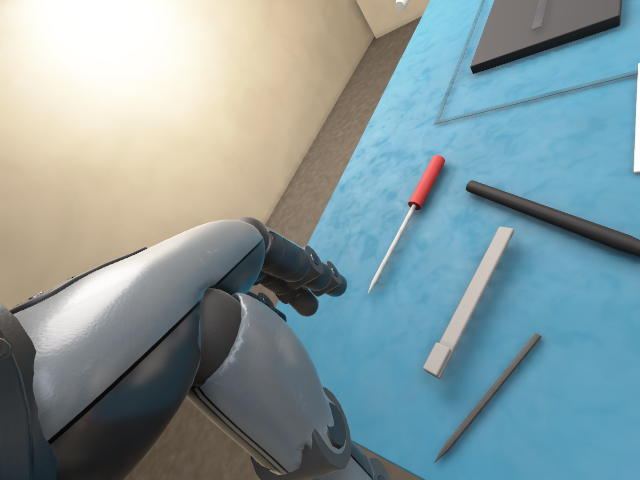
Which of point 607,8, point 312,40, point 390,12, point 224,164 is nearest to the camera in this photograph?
point 607,8

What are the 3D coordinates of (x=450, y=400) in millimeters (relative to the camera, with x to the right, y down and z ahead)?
(125, 153, 324)

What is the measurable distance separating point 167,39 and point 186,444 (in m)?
2.026

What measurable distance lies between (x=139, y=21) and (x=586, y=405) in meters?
2.217

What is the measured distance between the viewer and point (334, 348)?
17.34 inches

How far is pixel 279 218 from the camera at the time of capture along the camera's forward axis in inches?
87.31

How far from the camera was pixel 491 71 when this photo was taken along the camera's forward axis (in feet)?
1.923

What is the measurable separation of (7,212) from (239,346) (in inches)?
70.88

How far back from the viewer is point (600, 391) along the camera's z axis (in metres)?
0.265

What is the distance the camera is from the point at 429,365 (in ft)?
1.079

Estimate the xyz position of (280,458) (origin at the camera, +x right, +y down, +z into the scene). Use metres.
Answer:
(-0.010, 0.058, 0.090)

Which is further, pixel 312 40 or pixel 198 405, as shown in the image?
pixel 312 40

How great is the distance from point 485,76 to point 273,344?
660 mm

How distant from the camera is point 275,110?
2.340 m

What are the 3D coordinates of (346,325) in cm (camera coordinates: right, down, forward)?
(3.5, 11.3, 45.1)

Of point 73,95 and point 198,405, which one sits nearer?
point 198,405

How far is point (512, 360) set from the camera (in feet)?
1.027

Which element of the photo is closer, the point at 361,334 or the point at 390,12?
the point at 361,334

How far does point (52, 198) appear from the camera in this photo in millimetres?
1477

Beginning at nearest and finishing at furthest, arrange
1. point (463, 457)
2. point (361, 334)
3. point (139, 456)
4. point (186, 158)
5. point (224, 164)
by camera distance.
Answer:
point (139, 456), point (463, 457), point (361, 334), point (186, 158), point (224, 164)

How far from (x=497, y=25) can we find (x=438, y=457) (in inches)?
27.95

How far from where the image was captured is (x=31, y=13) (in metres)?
1.425

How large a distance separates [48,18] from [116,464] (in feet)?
6.770
